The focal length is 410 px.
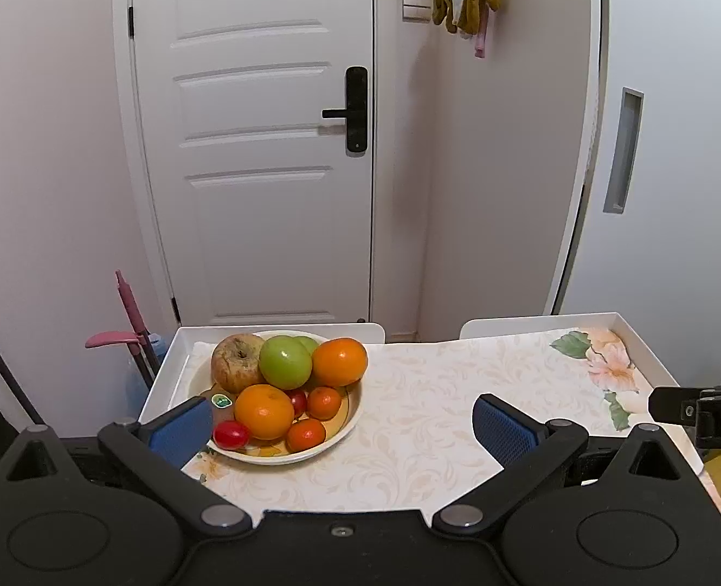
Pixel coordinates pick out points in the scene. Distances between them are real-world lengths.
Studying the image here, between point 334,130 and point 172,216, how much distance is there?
24.18 inches

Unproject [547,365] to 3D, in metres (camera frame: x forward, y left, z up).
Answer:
(0.500, -0.255, -0.095)

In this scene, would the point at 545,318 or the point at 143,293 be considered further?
the point at 143,293

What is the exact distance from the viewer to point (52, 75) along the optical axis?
65.6cm

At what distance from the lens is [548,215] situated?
59.0cm

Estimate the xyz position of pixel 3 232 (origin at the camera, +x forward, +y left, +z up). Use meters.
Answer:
(0.566, 0.711, 0.132)

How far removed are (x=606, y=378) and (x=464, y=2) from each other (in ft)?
2.271

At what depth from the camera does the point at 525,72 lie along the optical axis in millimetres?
586

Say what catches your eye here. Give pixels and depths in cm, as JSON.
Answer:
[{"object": "cream bowl", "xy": [343, 433], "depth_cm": 36.3}, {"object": "green apple", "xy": [286, 363], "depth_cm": 38.4}, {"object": "white door", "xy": [262, 149], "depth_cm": 119.0}, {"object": "cherry tomato", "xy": [232, 435], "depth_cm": 33.2}, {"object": "brown apple", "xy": [237, 363], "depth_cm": 40.1}]

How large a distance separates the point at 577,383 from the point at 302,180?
1.033 meters

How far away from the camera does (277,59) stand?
41.28 inches

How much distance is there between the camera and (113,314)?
41.73 inches

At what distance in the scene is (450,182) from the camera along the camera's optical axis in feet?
3.558

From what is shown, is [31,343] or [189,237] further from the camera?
[189,237]

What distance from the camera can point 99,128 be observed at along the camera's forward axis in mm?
926

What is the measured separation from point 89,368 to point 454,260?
1.052m

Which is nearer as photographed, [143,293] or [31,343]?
[31,343]

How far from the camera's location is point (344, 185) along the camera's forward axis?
127.6 cm
